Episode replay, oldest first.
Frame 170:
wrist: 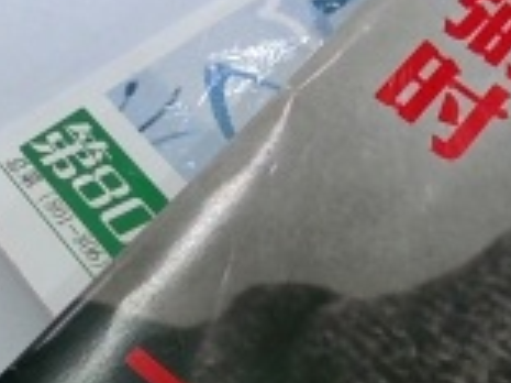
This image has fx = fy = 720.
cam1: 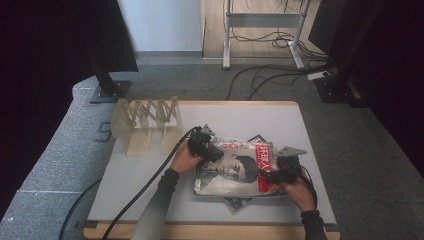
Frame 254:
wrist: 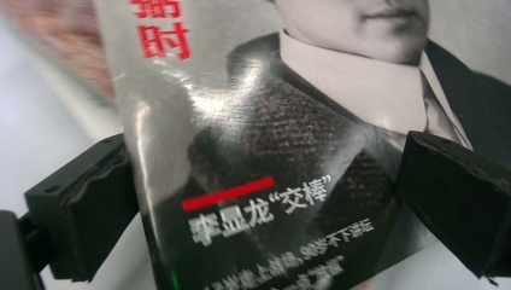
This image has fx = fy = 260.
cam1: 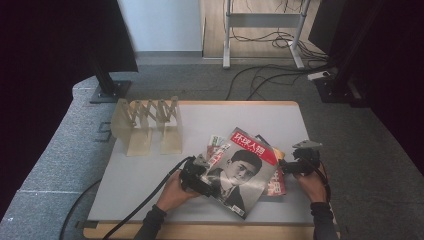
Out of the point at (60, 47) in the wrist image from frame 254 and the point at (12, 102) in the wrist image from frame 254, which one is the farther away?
The point at (12, 102) in the wrist image from frame 254.

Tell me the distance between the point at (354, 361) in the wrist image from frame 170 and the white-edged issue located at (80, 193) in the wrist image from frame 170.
63 mm.

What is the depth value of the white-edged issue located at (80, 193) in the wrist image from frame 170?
126 mm.

